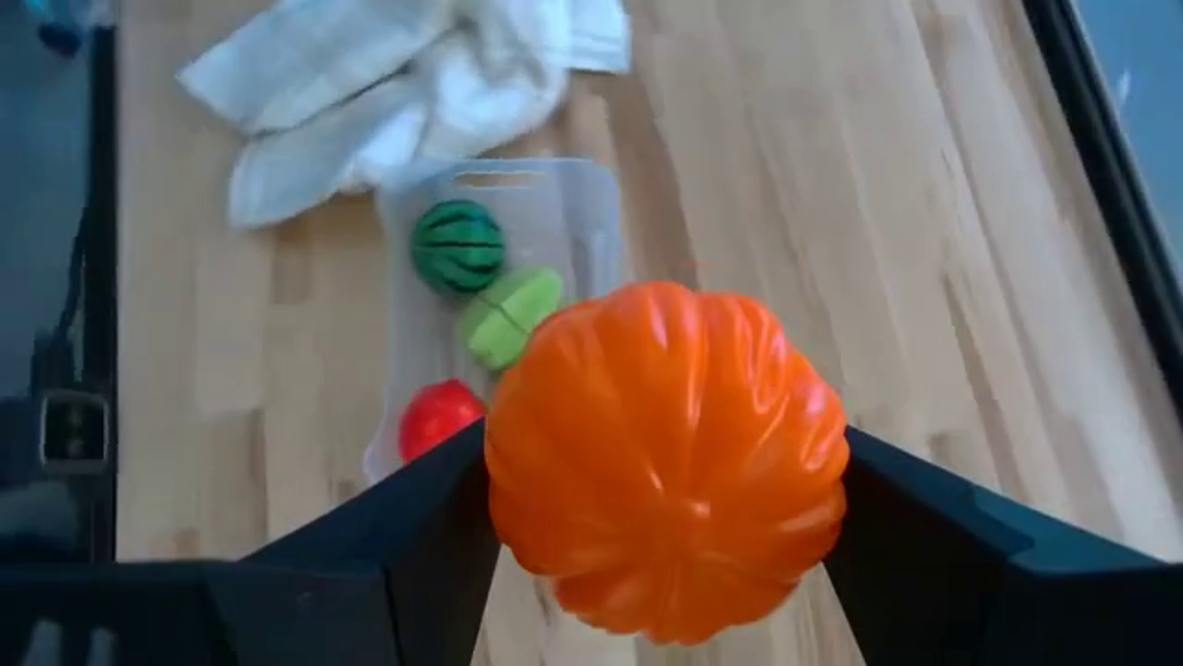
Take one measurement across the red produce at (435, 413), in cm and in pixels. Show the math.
True span ≈ 4.8 cm
Edges: (397, 437), (470, 392)
Apparent span = sqrt((470 - 397)^2 + (437 - 392)^2) = 86 px
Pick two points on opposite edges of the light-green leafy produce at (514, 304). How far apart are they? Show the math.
True span ≈ 7.5 cm
Edges: (472, 355), (547, 266)
Apparent span = sqrt((547 - 472)^2 + (355 - 266)^2) = 116 px
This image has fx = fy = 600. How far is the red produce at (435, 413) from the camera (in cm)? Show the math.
Distance = focal length * true span / apparent span = 600 * 4.8 / 86 = 33.5 cm
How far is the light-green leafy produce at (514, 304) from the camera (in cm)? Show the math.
Distance = focal length * true span / apparent span = 600 * 7.5 / 116 = 38.8 cm
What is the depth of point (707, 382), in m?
0.077
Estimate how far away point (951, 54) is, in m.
0.481
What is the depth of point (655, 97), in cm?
46.0
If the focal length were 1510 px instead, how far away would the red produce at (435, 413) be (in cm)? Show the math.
Distance = focal length * true span / apparent span = 1510 * 4.8 / 86 = 84.3 cm
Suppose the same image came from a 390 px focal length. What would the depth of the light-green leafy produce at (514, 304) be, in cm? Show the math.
Distance = focal length * true span / apparent span = 390 * 7.5 / 116 = 25.2 cm
